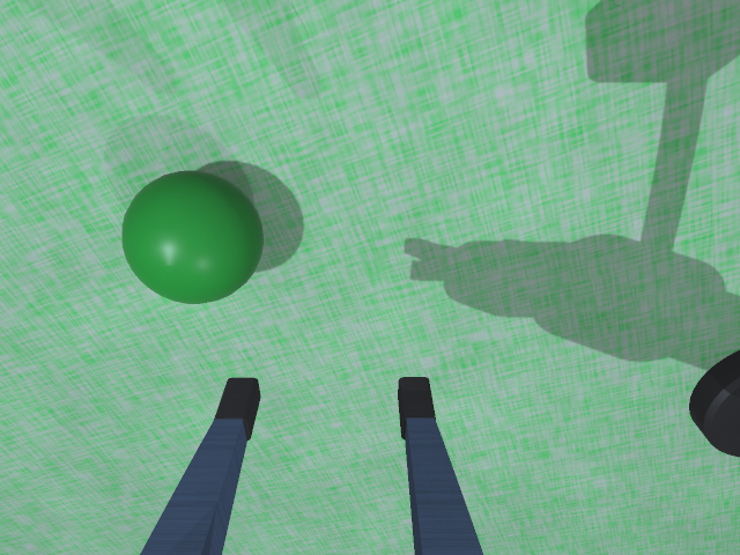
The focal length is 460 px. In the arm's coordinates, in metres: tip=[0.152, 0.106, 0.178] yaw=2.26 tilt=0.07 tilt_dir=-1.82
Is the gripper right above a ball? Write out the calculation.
Ball: pixel (192, 237)
Spot straight below the gripper: (354, 221)
Gap right in the image ~ -0.068 m
Gap up in the image ~ 0.016 m (measured in the arm's xy plane; from this camera angle, the point appears below the landing spot)
Image right, in the arm's axes = (cos(yaw), sin(yaw)) = (cos(2.26), sin(2.26)) = (-0.636, 0.772)
Image up, in the arm's axes = (-sin(yaw), cos(yaw)) = (-0.772, -0.636)
Move = gap right * image right + gap up * image up = -0.068 * (-0.636, 0.772) + 0.016 * (-0.772, -0.636) = (0.031, -0.063) m
New position = tip + move = (0.152, 0.106) + (0.031, -0.063) = (0.183, 0.043) m
Length of the move = sqrt(0.031**2 + (-0.063)**2) = 0.070 m
Lined up (within 0.02 m)? 0.070 >= 0.02, so no
